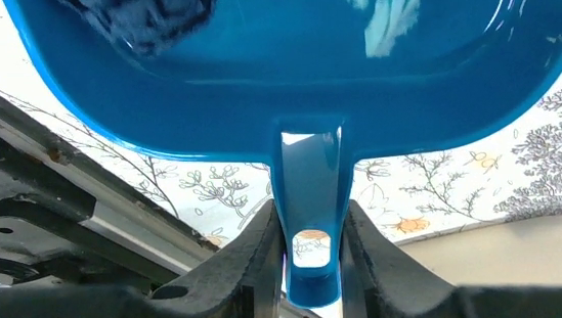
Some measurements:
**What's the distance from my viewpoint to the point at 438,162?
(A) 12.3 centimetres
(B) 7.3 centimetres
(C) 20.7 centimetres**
(C) 20.7 centimetres

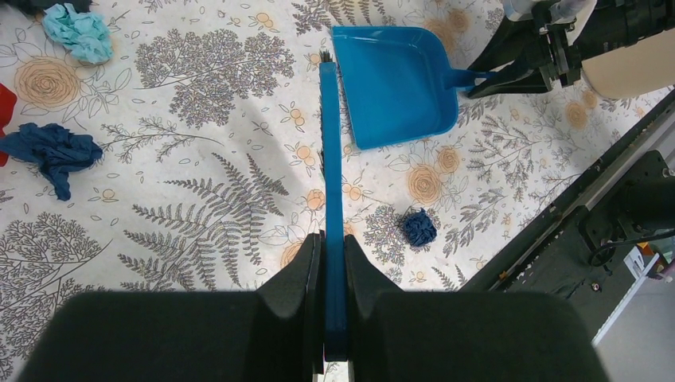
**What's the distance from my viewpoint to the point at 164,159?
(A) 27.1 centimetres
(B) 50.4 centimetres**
(A) 27.1 centimetres

